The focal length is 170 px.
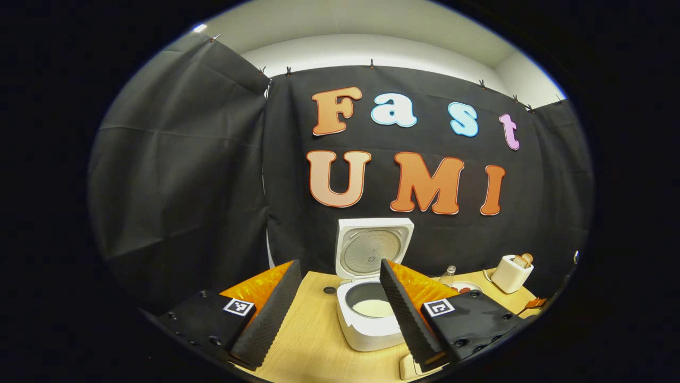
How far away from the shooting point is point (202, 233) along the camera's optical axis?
1.612 feet

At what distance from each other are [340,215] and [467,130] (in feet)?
2.800

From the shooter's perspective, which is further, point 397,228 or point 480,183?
point 480,183

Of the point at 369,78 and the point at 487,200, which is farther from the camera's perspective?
the point at 369,78

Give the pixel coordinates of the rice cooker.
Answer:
(372, 314)

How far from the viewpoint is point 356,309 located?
1.336 ft

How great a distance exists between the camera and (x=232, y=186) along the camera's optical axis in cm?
68.1

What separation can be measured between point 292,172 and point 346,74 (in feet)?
2.403

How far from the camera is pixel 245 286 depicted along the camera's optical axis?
0.288ft

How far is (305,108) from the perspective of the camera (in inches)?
32.73

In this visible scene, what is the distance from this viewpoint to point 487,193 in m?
0.650

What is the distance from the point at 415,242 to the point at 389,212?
0.227 meters

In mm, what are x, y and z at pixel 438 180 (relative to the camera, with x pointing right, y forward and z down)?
(449, 699, -63)

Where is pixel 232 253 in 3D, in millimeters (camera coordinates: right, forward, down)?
(-513, 637, 326)

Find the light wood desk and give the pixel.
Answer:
(308, 340)

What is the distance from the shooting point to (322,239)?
0.891 m

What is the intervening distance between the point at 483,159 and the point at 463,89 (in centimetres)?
50.3

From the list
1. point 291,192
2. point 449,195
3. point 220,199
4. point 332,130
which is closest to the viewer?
point 220,199

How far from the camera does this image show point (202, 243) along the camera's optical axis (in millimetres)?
480
